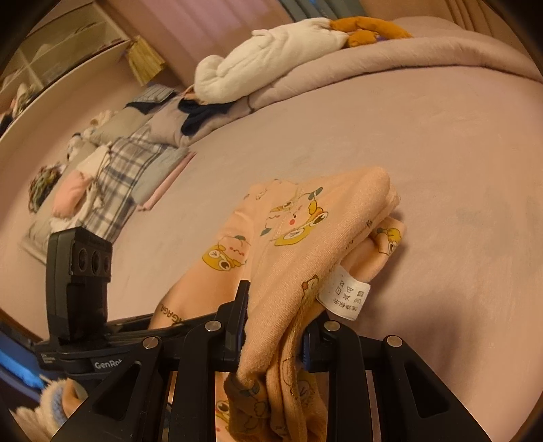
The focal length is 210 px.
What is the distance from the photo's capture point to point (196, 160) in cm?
60.6

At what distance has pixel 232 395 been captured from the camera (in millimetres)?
69

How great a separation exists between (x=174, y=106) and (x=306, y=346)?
1.145 meters

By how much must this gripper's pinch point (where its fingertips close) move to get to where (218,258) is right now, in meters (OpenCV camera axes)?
(-0.050, -0.015, 0.059)

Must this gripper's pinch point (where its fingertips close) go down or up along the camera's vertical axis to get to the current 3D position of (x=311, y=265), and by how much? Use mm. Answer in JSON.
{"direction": "up", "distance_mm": 24}

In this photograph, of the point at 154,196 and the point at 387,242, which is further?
the point at 154,196

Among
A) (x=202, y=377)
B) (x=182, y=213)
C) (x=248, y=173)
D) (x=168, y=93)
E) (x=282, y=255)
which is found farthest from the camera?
(x=168, y=93)

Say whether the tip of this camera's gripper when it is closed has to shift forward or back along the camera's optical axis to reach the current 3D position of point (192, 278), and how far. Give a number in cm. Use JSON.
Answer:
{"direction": "forward", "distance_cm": 3.8}

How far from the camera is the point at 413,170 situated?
172 millimetres

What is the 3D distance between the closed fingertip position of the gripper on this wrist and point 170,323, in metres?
0.084

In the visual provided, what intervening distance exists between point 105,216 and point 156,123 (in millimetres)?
520

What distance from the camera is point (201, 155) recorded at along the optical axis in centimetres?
61.5

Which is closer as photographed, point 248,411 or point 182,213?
point 248,411

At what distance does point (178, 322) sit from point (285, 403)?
0.098 metres

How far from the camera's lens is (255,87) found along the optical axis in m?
0.535

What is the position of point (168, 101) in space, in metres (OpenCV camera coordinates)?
(-0.706, -0.918, 1.103)

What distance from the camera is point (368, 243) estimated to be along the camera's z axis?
0.373 feet

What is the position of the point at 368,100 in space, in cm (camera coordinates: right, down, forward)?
(18.3, -25.3, 30.4)

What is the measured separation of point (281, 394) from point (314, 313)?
0.041 metres

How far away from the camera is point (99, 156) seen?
69.7 cm

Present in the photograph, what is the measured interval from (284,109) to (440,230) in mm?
491

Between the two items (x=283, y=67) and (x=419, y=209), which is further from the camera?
(x=283, y=67)

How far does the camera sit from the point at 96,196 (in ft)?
2.066

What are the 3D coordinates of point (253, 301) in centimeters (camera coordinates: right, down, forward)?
(-0.8, 3.0, 9.2)

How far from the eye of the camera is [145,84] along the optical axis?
1.139m

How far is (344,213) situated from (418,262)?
88 millimetres

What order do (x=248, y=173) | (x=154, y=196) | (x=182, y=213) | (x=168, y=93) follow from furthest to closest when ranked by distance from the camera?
1. (x=168, y=93)
2. (x=154, y=196)
3. (x=182, y=213)
4. (x=248, y=173)
